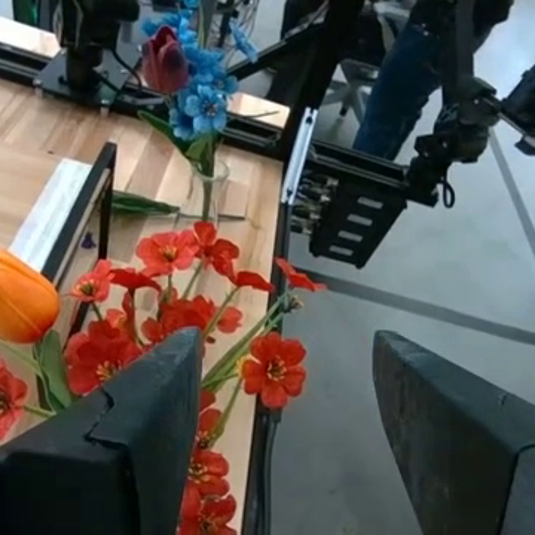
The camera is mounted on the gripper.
Operator: L/R offset to the orange tulip at pixel <11, 296> from the tips?
Robot: 0.110m left
Operator: To point the jaws dead-on at the dark maroon tulip at pixel <162, 54>, how much should they move horizontally and vertically in the tool frame?
Robot: 0.079m left / 0.086m up
Operator: Report the depth value at the dark maroon tulip at pixel <162, 54>.
Robot: 0.371m
Operator: With 0.04m more along my pointing direction, would I still be short of the orange tulip at pixel <11, 296>? (yes/no)
Robot: Yes
